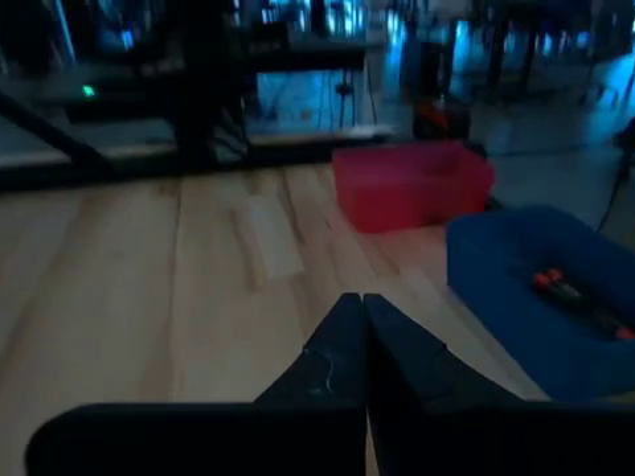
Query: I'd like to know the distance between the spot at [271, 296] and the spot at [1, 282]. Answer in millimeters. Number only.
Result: 282
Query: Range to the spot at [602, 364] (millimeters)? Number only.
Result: 274
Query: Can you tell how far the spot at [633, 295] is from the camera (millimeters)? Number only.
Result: 354
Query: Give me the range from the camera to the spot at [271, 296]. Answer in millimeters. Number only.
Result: 415
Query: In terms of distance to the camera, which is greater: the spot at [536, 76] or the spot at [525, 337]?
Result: spot at [536, 76]
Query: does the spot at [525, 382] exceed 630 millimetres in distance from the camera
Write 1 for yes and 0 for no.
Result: 0
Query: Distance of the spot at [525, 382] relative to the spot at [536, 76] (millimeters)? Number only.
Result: 4737
